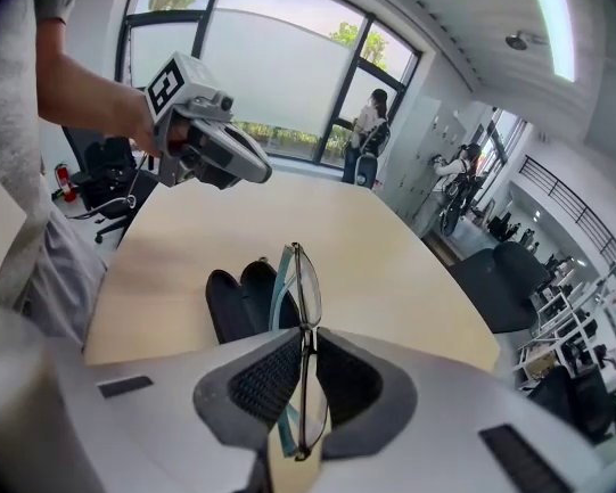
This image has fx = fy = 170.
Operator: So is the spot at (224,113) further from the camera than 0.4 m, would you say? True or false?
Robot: False
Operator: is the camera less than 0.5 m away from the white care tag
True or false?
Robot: Not in the image
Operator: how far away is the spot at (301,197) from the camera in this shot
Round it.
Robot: Roughly 0.63 m
